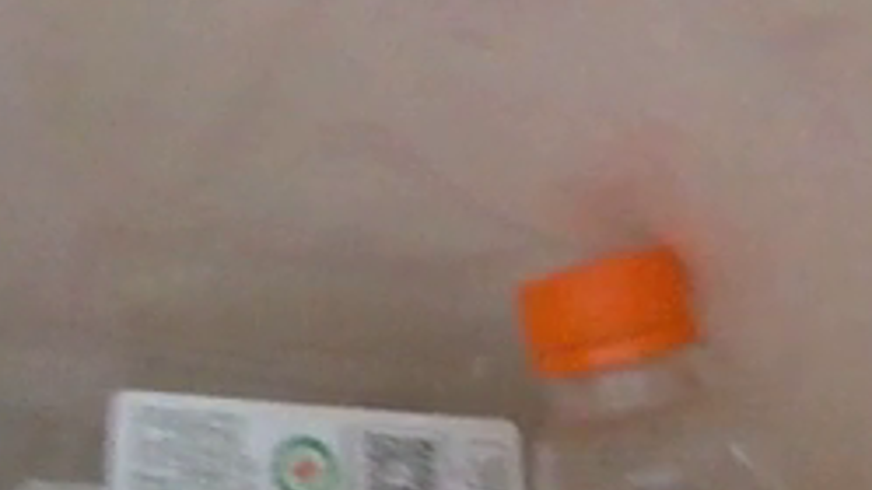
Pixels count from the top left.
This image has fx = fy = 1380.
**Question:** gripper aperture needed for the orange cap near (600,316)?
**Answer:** I'd say 1.7 cm.

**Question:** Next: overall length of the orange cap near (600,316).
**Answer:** Estimated 2.9 cm.

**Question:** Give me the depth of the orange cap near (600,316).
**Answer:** I'd estimate 23.0 cm.

